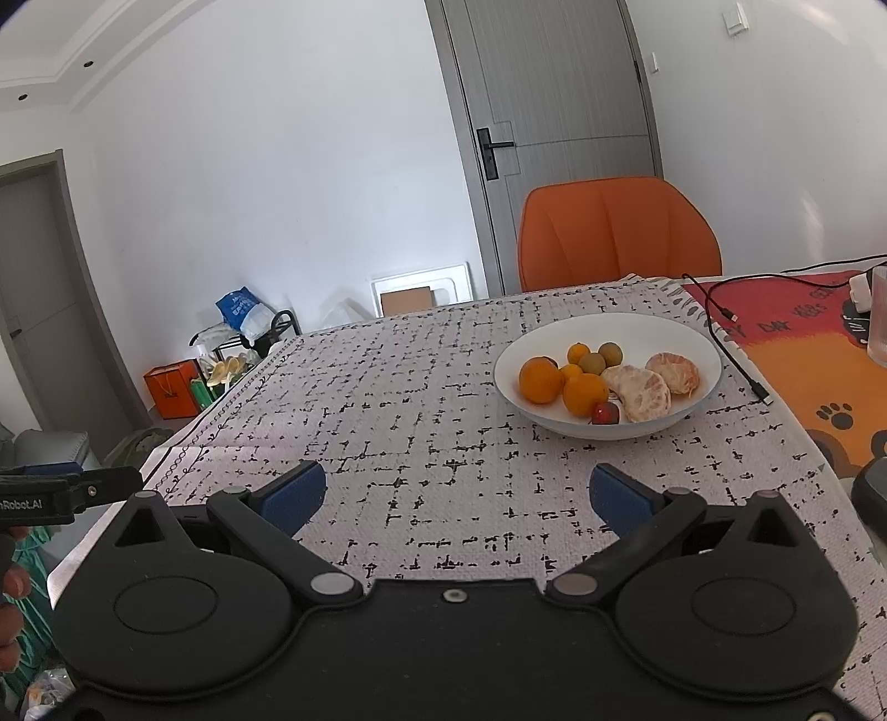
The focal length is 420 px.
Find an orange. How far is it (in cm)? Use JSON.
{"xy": [540, 381], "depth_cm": 35.0}
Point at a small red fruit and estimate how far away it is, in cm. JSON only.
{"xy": [605, 414], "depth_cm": 30.0}
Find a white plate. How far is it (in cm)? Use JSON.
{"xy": [642, 336], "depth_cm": 40.2}
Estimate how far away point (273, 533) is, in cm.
6.9
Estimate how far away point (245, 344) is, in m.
2.010
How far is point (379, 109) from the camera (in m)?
1.577
